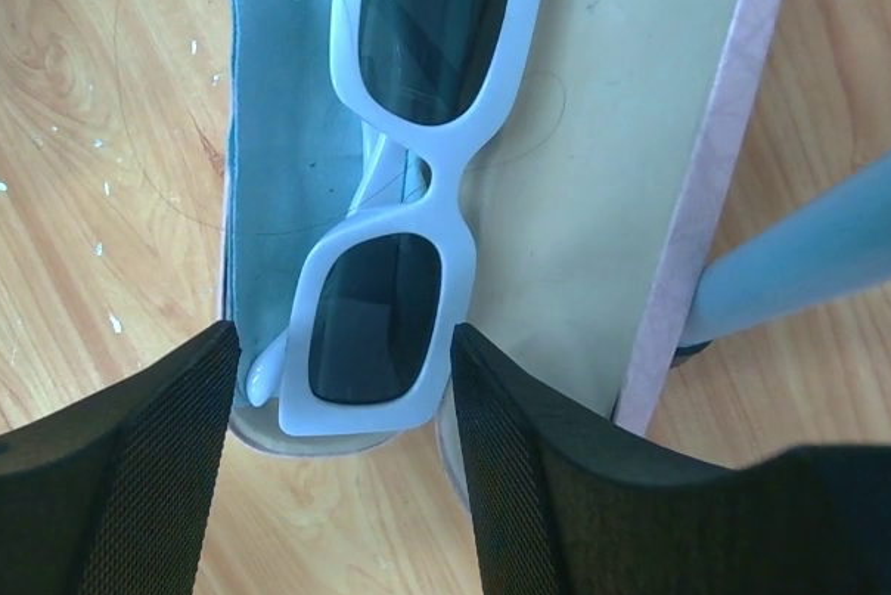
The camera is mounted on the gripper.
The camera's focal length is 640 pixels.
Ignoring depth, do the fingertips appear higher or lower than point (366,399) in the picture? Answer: The fingertips are higher in the picture.
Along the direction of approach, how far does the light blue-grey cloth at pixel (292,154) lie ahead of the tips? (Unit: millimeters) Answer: Looks like 32 millimeters.
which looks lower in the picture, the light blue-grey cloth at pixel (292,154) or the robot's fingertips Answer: In the picture, the robot's fingertips appear lower than the light blue-grey cloth at pixel (292,154).
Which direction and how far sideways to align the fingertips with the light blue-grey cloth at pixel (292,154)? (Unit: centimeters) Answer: My estimate is 1.2 centimeters left.
